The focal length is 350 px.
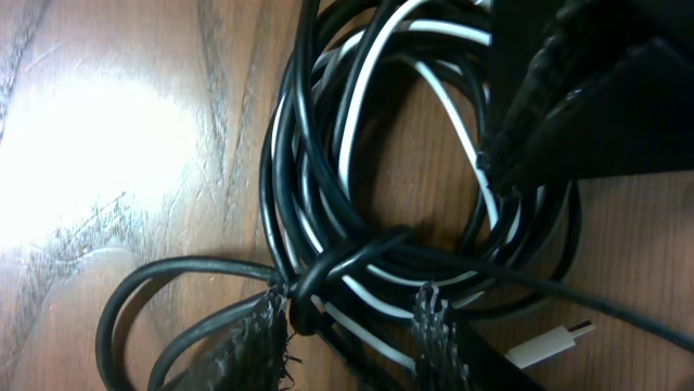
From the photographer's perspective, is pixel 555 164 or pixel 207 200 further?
pixel 207 200

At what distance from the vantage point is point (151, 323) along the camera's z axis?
12.3cm

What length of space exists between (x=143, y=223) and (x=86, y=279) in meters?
0.03

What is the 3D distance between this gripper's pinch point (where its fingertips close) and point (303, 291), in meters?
0.02

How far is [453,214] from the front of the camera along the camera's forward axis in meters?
0.13

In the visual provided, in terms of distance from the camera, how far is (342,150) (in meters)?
0.11

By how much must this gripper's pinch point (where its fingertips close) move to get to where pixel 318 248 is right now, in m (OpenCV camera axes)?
(-0.008, -0.018, 0.016)

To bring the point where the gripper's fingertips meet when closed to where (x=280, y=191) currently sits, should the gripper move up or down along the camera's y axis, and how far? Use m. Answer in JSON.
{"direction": "up", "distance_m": 0.036}

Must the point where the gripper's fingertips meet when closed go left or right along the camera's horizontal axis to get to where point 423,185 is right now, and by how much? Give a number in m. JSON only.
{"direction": "right", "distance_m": 0.030}

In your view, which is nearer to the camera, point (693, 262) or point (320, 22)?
point (320, 22)

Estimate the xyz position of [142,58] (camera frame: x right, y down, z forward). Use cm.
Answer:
(-7.0, -4.7, 12.2)

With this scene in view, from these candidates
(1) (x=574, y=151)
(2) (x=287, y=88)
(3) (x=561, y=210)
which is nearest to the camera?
(1) (x=574, y=151)

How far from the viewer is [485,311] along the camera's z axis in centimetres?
13.3

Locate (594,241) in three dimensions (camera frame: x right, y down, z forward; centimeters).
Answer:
(10.2, 1.9, 14.1)

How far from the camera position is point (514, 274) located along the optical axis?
126 millimetres

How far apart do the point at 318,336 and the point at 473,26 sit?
12.3cm

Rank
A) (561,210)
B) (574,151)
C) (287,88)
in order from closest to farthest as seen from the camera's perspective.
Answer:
(574,151)
(287,88)
(561,210)

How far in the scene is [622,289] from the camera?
0.468ft

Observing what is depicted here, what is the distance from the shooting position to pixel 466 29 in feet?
0.39

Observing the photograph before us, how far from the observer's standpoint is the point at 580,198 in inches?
5.44

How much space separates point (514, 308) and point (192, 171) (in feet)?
0.43

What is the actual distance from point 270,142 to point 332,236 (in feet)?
0.12

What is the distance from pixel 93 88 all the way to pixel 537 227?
164 millimetres

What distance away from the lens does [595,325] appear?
0.14 metres

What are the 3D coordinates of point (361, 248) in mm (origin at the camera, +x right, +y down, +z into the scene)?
(5, 16, 105)

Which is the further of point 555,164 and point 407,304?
point 407,304
